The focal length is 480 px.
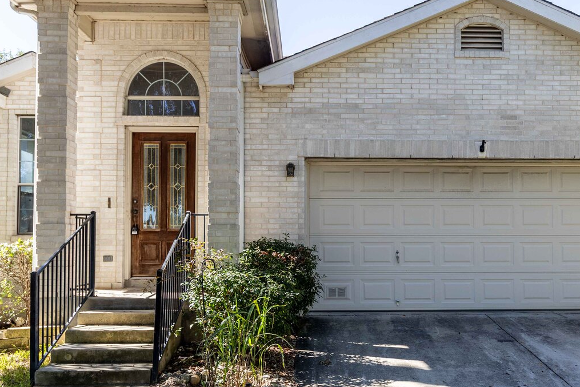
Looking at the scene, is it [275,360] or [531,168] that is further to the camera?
[531,168]

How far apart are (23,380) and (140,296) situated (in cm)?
149

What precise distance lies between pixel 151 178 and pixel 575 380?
21.2 ft

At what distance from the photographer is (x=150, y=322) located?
566 cm

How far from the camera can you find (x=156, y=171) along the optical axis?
312 inches

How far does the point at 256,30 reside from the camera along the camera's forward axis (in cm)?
767

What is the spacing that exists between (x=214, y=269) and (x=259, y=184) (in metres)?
2.16

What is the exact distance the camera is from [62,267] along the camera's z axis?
5776mm

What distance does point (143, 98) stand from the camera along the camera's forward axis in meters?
8.00

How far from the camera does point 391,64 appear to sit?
7663 millimetres

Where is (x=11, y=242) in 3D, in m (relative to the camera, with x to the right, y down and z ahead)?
(-4.33, 0.79, 7.88)

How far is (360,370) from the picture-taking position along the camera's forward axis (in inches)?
202

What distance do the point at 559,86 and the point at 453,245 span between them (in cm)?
301

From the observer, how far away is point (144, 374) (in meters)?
4.93

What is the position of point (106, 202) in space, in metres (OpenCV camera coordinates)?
(-2.82, 0.15, 7.74)

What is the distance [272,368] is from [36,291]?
2550mm

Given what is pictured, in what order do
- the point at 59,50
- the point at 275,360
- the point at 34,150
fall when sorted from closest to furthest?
the point at 275,360
the point at 59,50
the point at 34,150

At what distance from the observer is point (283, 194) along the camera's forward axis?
751 cm

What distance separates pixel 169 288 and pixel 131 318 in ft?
2.17

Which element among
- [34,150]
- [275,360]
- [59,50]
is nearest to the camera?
[275,360]

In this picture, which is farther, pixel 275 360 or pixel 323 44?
pixel 323 44

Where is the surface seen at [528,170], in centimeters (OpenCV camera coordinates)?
(392, -38, 767)

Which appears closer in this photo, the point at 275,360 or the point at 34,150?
the point at 275,360
